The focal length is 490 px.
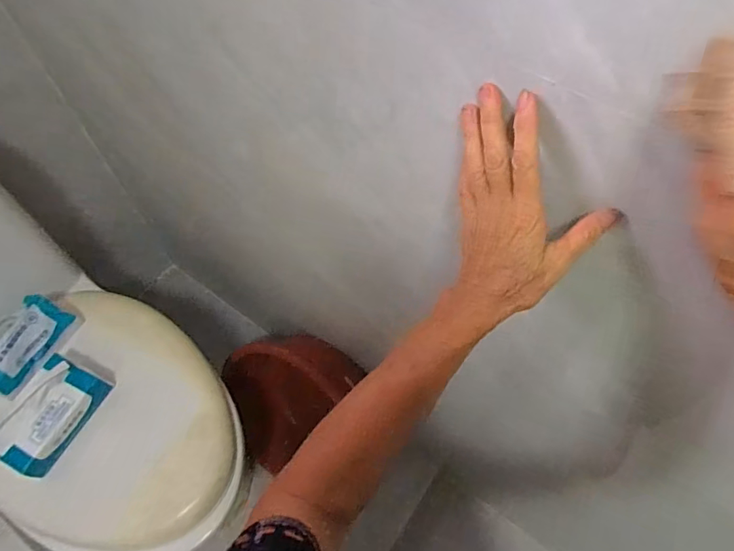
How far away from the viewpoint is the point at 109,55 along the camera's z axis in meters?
1.003

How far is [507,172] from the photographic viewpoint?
0.346m

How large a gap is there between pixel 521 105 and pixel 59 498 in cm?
81.1

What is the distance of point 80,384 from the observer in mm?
747

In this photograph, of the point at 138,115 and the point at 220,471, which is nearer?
the point at 220,471

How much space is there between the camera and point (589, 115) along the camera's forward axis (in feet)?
1.019

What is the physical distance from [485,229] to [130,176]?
1.081 m

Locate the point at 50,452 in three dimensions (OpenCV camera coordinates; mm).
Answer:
(-456, 255, 727)

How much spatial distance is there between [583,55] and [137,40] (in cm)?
101.5

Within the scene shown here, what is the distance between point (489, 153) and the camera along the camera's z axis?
34.8cm

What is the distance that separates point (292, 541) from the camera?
12.02 inches

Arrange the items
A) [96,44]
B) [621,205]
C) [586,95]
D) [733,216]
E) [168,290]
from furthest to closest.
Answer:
[168,290]
[96,44]
[621,205]
[586,95]
[733,216]

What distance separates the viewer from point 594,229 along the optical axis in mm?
342

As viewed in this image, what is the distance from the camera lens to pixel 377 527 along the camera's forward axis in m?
1.150

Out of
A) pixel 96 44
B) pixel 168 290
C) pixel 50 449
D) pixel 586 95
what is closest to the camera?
pixel 586 95

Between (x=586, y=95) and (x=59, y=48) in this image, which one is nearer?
(x=586, y=95)

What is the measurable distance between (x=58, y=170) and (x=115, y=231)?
0.737 feet

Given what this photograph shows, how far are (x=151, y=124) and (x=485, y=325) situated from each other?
3.662 feet

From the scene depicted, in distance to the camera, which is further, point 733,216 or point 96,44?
point 96,44

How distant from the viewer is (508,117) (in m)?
0.341

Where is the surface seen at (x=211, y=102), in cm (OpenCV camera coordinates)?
(-38.0, -42.4, 122.7)

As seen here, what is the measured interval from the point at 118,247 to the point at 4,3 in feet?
1.926

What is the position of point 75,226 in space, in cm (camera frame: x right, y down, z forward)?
(-66.0, -11.1, 114.4)
